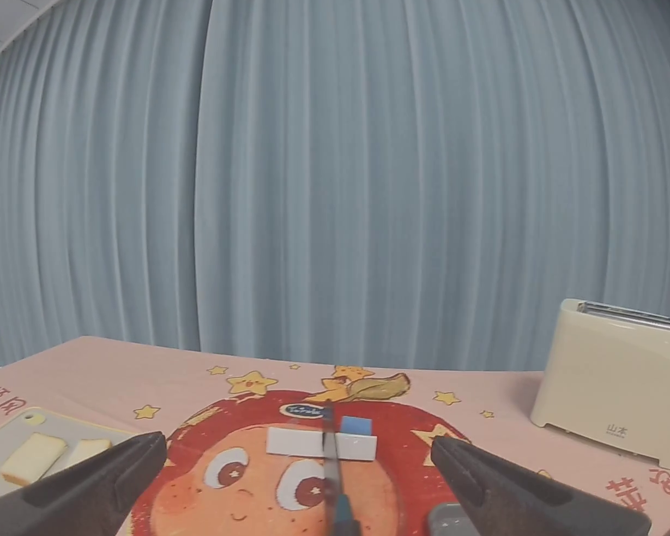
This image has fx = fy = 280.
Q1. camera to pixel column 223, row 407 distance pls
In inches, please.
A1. 13.5 inches.

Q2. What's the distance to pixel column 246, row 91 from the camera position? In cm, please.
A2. 92.8 centimetres.

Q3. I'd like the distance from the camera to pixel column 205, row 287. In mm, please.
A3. 992 millimetres.

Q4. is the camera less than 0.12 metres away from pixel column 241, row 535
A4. Nope.

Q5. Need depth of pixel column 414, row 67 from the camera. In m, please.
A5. 0.867 metres.

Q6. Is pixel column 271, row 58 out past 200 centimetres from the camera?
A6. Nope.

